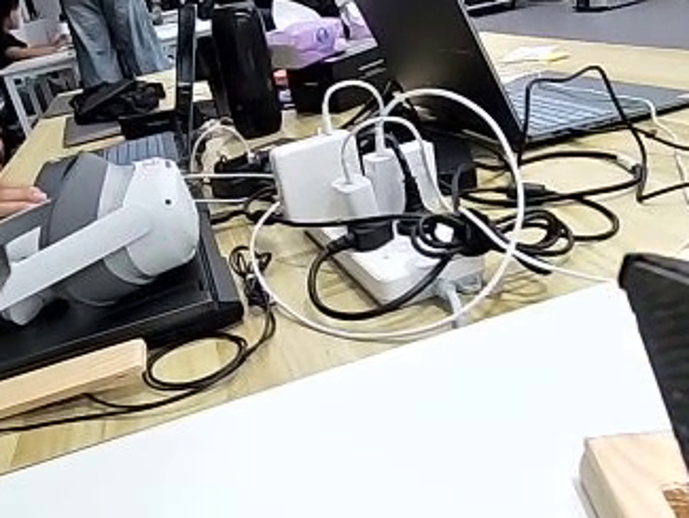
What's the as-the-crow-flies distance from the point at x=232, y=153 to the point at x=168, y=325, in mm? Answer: Approximately 587 mm
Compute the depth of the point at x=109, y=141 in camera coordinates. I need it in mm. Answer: Approximately 1267 mm
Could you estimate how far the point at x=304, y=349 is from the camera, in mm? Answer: Approximately 455 mm
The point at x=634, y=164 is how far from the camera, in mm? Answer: Approximately 658 mm
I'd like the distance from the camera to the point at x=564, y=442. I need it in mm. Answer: Approximately 324 mm
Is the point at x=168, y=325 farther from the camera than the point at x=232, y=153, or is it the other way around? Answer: The point at x=232, y=153
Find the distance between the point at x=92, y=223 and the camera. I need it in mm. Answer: Approximately 453 mm
